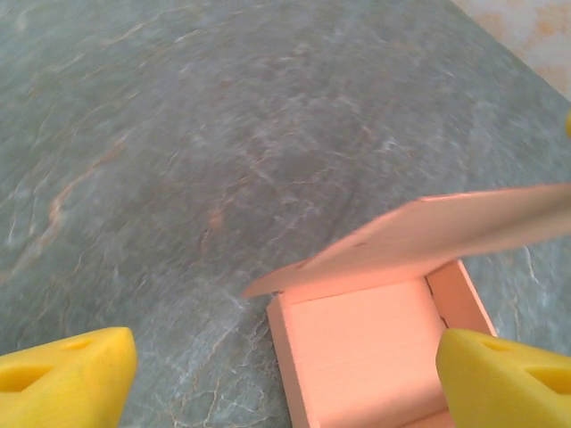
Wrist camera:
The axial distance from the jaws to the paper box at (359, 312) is 146 mm.
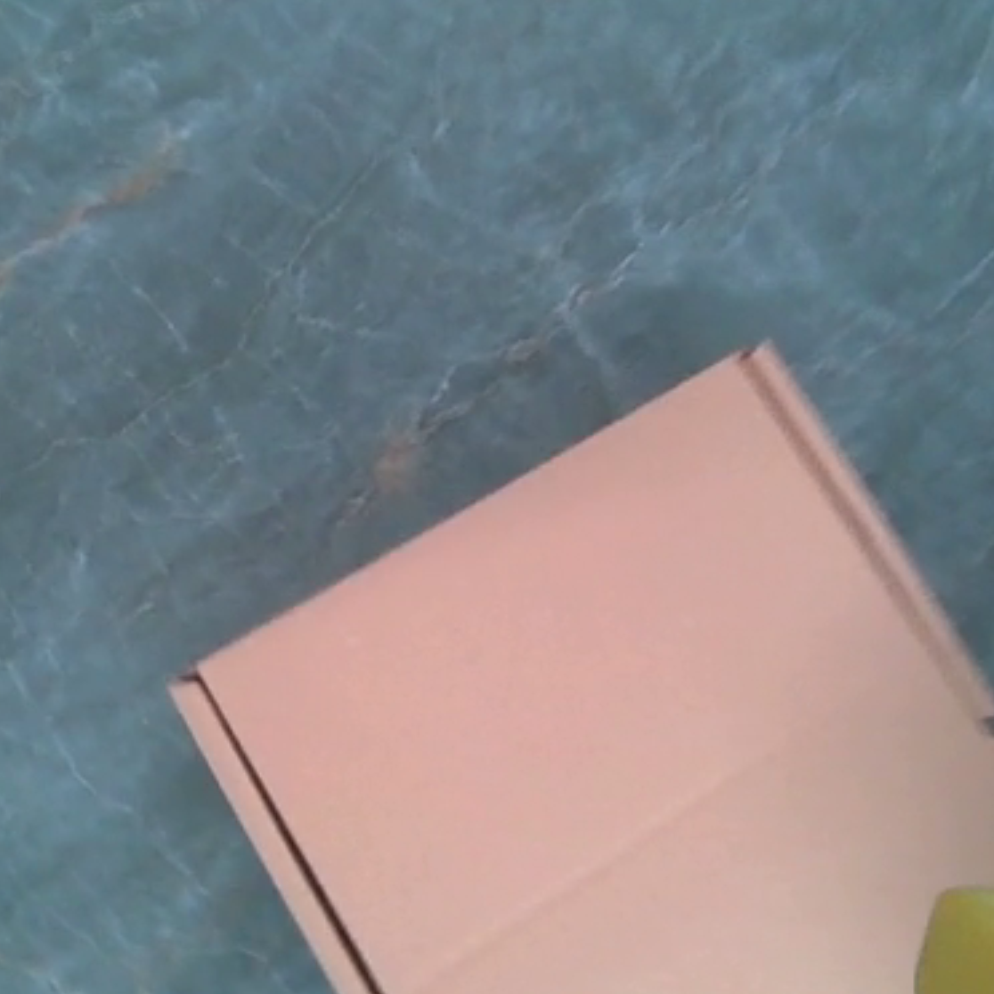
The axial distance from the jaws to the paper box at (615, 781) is 106 mm.
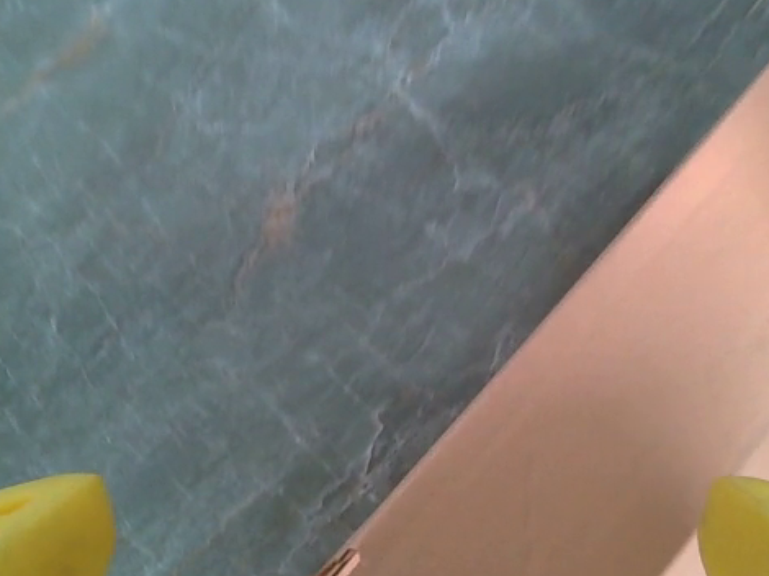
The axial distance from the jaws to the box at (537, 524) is 8 mm.
